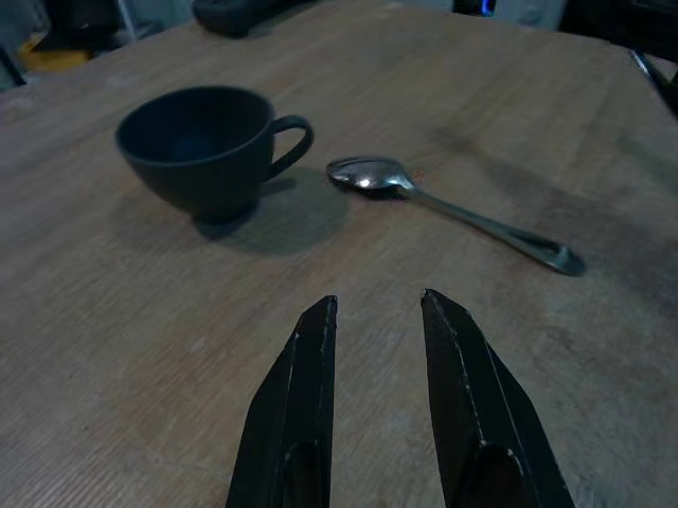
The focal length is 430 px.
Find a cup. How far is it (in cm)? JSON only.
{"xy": [196, 143], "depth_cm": 30.6}
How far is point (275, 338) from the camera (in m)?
0.229
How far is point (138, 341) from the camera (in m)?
0.231
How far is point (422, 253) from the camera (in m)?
0.271
